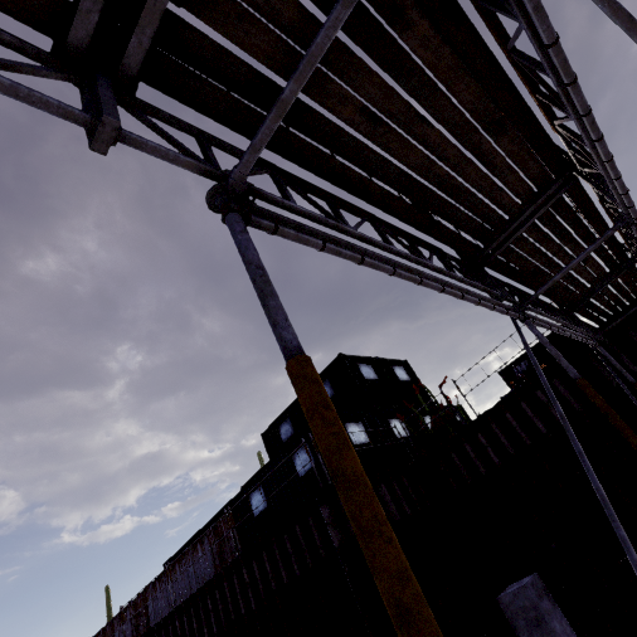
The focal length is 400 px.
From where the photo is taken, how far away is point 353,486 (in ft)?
3.78

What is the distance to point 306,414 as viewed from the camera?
1317mm

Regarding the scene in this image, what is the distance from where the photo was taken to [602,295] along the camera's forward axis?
7.58 metres

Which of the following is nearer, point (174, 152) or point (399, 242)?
point (174, 152)

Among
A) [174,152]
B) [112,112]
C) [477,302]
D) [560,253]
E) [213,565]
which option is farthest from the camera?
[213,565]

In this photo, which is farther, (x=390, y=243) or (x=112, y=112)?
(x=390, y=243)

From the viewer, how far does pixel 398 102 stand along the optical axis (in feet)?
8.51

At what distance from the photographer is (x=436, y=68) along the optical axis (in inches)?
97.2

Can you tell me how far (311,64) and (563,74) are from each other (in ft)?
4.68

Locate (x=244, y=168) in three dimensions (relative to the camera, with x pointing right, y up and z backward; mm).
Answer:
(-340, 702, -1857)

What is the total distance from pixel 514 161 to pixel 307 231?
2.35 meters

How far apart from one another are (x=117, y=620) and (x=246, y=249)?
2672cm

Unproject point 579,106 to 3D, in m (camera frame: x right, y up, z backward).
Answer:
(1.55, 1.26, -2.25)

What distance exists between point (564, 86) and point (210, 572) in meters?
18.9

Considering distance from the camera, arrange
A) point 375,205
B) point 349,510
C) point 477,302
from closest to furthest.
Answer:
point 349,510 < point 375,205 < point 477,302

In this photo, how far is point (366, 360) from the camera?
687 inches

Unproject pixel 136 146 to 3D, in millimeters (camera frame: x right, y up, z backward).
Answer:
(-751, 715, -1675)

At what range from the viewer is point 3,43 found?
160 cm

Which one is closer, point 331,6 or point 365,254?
point 331,6

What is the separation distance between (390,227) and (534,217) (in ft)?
6.55

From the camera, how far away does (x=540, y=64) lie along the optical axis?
2.33m

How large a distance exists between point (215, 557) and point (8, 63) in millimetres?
18146

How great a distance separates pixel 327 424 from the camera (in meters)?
1.26
